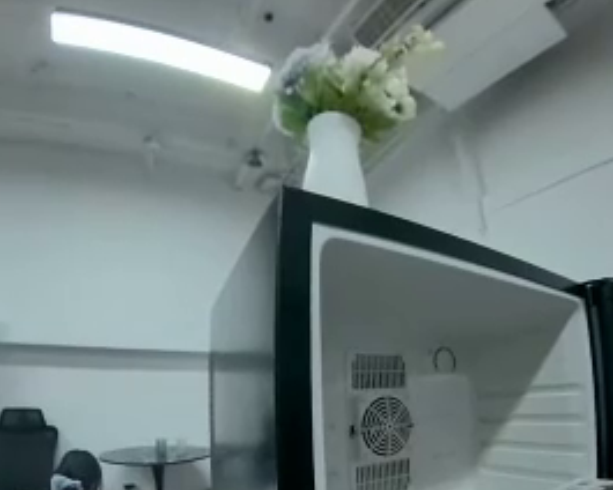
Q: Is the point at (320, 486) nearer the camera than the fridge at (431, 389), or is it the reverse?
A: Looking at the point at (320, 486) and the fridge at (431, 389), what sits nearer the lens is the point at (320, 486).
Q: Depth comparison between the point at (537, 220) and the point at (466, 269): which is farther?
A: Between the point at (537, 220) and the point at (466, 269), the more distant from the lens is the point at (537, 220).
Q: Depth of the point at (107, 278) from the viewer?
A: By my estimate, the point at (107, 278) is 9 feet from the camera.
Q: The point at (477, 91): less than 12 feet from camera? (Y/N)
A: Y
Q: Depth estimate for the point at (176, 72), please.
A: The point at (176, 72) has a depth from the camera of 9 feet.
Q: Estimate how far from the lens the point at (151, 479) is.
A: The point at (151, 479) has a depth from the camera of 8 feet.
